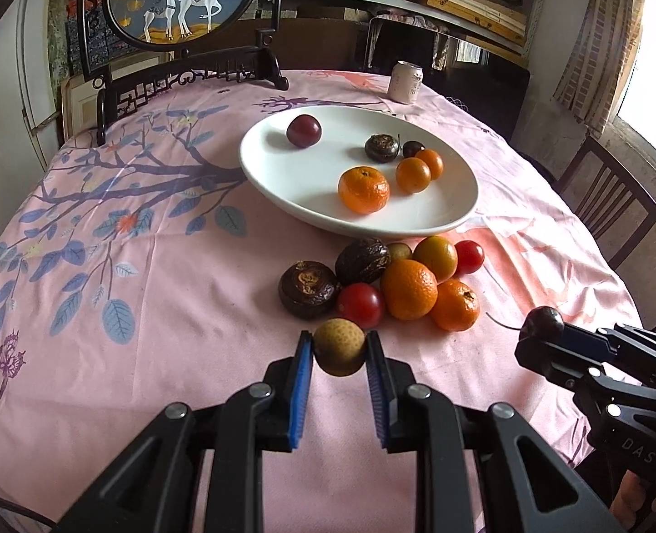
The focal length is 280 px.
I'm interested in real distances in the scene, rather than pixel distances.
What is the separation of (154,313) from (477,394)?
231 millimetres

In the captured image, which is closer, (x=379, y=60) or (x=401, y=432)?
(x=401, y=432)

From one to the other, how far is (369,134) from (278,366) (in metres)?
0.34

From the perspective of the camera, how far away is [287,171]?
0.903 feet

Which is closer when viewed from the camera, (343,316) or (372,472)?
(372,472)

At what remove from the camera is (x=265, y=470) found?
118 mm

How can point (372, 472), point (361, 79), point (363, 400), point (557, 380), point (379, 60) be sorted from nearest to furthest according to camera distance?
point (557, 380) < point (372, 472) < point (363, 400) < point (361, 79) < point (379, 60)

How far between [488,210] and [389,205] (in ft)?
0.44

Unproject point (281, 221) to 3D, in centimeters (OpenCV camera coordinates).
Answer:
(-4.1, -3.9, 23.9)

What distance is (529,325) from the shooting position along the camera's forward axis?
12.0 centimetres

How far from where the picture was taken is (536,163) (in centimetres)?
117.9

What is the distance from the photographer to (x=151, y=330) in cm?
16.0

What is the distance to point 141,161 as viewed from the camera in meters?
0.29

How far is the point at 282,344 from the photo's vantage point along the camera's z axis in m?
0.17

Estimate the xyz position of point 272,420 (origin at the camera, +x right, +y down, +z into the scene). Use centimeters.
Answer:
(-1.7, 4.5, 7.2)

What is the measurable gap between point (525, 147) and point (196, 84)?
1680mm

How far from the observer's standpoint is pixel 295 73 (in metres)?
0.58

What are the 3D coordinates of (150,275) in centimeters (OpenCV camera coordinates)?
(-13.9, 0.7, 18.7)

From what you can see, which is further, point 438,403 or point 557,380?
point 557,380

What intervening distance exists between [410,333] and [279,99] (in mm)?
448

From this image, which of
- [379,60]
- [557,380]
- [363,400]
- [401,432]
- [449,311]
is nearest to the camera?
[401,432]

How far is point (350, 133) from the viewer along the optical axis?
34.4cm

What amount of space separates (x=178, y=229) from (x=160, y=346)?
0.11 meters
